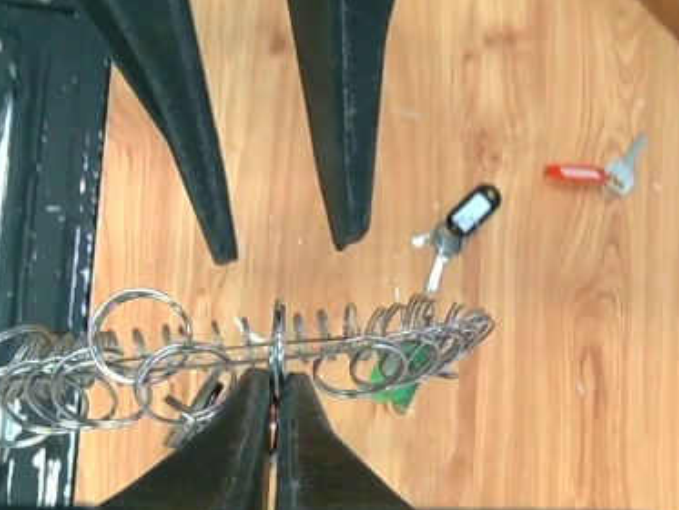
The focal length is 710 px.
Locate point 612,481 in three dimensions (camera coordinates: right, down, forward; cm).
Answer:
(19.9, 16.6, 51.5)

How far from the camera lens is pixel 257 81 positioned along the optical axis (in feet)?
1.68

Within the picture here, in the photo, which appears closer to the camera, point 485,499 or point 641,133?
point 485,499

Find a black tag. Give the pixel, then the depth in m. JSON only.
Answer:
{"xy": [463, 217], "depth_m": 0.517}

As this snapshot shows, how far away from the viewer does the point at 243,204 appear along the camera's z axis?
497 millimetres

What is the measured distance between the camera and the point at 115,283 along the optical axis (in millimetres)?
475

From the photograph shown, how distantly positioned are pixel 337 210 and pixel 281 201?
0.36 meters

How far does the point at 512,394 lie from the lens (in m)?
0.51

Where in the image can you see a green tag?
[399, 394]

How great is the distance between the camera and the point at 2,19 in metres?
0.48

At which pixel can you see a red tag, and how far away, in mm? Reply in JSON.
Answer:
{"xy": [585, 175], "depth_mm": 534}

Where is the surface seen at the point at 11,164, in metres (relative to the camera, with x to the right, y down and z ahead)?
(-0.223, -0.061, 0.473)

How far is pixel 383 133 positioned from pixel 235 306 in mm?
164

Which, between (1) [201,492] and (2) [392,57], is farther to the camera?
(2) [392,57]

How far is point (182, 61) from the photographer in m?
0.11

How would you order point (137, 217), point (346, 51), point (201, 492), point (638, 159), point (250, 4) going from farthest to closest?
point (638, 159) > point (250, 4) > point (137, 217) > point (346, 51) > point (201, 492)

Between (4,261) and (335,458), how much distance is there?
43.3 cm

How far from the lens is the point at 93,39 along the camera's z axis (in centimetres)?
49.4

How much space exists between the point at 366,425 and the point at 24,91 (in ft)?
1.08

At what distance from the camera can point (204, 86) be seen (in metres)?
0.12
